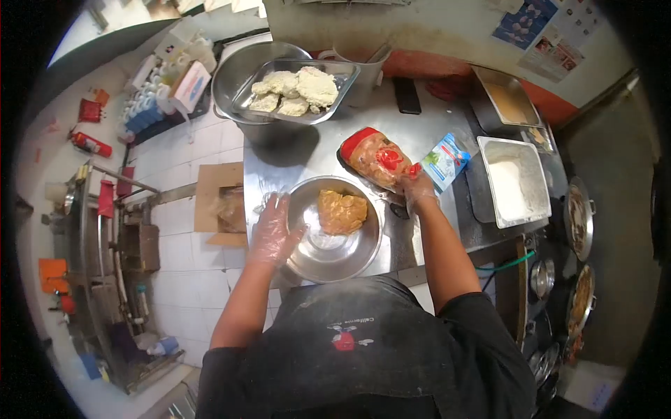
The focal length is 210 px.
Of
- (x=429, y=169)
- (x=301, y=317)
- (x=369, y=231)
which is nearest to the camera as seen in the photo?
(x=301, y=317)

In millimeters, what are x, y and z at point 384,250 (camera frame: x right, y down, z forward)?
(116, 106, 567)

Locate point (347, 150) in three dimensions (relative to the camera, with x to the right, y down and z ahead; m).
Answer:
(0.015, -0.164, 0.570)

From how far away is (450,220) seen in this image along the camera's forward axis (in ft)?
1.974

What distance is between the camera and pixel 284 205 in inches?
18.11

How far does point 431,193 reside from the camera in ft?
1.537

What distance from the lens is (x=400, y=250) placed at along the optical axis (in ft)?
1.921

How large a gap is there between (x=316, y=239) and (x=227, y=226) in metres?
0.722

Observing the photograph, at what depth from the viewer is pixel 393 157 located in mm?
535

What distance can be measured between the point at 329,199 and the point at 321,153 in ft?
0.499

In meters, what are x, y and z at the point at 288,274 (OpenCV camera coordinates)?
(-0.143, 0.169, 0.543)

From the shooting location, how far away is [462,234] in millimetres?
599

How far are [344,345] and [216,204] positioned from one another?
41.09 inches

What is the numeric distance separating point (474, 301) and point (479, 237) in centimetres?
37.4

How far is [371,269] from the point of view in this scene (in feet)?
1.821

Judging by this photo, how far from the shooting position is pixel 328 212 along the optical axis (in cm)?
53.9

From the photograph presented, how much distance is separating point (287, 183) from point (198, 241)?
116.0 cm

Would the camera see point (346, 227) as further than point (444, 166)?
No

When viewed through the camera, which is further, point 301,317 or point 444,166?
point 444,166

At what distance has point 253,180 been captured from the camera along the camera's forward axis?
0.576 meters

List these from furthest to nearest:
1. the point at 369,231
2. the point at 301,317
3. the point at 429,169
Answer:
the point at 429,169
the point at 369,231
the point at 301,317

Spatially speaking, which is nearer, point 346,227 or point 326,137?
point 346,227

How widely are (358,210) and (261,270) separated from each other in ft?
0.892
